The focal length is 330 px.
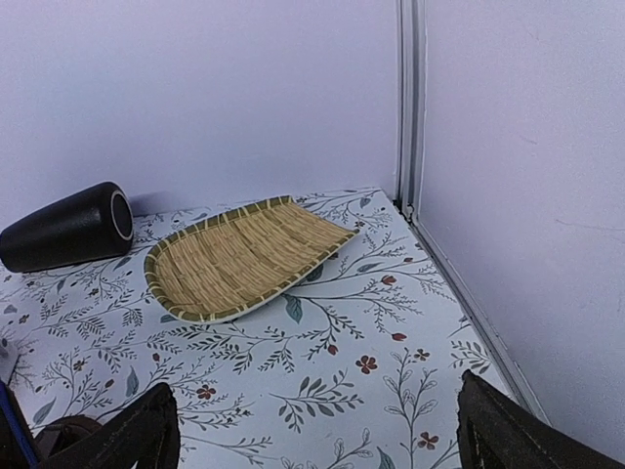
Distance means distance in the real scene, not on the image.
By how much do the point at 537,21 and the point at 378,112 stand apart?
28.9cm

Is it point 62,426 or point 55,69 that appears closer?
point 62,426

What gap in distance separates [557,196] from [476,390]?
0.195 m

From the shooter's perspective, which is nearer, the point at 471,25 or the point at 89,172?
the point at 471,25

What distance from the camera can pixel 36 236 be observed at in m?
0.338

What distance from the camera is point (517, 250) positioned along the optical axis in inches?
10.39

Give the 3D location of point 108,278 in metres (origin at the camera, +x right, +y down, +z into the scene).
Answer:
(-0.253, 0.057, 0.356)

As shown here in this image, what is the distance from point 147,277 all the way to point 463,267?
0.353 meters

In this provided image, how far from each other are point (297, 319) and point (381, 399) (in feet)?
0.353

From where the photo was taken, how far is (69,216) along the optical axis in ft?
1.120

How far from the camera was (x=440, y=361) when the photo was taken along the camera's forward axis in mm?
239

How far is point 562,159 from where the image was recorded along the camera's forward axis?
0.635ft

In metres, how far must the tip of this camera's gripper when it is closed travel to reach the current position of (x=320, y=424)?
0.136

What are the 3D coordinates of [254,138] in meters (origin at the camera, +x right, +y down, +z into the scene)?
(-0.085, -0.134, 0.456)

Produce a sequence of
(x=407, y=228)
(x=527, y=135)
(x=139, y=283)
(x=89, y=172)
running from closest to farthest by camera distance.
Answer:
(x=527, y=135)
(x=139, y=283)
(x=407, y=228)
(x=89, y=172)

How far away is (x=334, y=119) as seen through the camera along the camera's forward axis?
45.6 centimetres

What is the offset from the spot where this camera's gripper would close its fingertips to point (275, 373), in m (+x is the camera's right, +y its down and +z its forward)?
(-0.031, 0.057, 0.149)

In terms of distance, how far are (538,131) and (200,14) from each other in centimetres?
41.3

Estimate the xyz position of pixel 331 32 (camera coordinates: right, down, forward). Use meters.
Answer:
(0.024, -0.268, 0.391)

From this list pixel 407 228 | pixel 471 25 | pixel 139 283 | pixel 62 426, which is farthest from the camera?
pixel 407 228

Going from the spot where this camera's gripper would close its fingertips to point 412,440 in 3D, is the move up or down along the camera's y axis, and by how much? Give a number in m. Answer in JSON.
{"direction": "down", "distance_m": 0.086}

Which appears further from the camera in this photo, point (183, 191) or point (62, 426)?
point (183, 191)

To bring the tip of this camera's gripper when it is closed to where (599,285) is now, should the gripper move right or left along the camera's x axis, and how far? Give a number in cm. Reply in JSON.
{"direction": "right", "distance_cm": 19.1}

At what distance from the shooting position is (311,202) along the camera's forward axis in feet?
1.600

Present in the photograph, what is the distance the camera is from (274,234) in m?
0.385

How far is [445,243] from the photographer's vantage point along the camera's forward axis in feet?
1.389

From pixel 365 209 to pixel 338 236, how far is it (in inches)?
4.79
